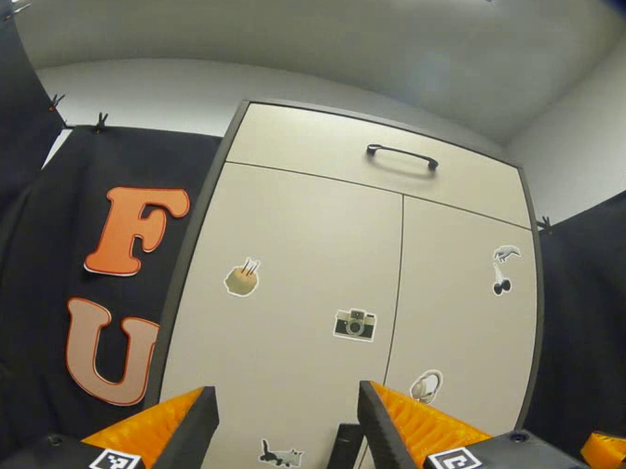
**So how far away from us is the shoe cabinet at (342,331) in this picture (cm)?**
31.8cm

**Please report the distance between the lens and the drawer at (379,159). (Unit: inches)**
17.0in

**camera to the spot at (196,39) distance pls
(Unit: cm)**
159.1cm

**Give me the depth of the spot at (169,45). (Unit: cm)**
162.6cm

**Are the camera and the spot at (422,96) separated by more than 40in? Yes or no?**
yes

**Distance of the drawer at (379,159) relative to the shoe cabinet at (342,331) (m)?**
0.286m

